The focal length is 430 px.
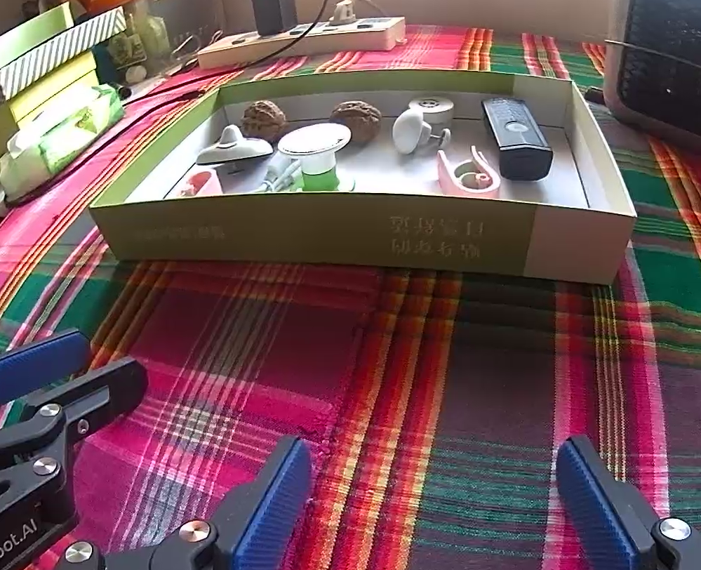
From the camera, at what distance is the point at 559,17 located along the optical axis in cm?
46.1

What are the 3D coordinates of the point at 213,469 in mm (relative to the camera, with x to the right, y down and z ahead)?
(-46, 57, 125)

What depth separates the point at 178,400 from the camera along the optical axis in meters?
0.146

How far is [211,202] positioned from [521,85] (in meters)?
0.192

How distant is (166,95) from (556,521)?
0.521m

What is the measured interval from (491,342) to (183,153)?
22.3 cm

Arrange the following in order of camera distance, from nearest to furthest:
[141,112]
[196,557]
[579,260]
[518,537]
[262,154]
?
[196,557]
[518,537]
[579,260]
[262,154]
[141,112]

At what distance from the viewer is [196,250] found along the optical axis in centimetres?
19.0

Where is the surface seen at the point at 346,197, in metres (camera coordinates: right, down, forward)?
(-0.002, -0.031, 0.150)

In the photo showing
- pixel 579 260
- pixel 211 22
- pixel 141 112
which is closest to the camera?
pixel 579 260

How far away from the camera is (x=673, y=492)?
3.57 inches

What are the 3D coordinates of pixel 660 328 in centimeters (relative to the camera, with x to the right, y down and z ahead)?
(11.5, 1.4, 13.2)

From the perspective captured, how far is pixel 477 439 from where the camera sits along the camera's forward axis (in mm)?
118

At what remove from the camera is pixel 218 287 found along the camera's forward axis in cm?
18.3

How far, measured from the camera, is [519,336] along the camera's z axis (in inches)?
5.54

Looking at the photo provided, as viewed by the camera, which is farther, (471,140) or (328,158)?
(471,140)

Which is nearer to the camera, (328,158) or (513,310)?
(513,310)

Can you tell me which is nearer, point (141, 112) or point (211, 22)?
point (141, 112)

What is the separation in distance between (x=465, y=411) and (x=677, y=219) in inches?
6.19

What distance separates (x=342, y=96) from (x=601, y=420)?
24.3 cm

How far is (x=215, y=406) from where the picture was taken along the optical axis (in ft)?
0.466

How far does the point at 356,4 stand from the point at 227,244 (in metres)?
0.443

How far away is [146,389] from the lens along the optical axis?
149 mm
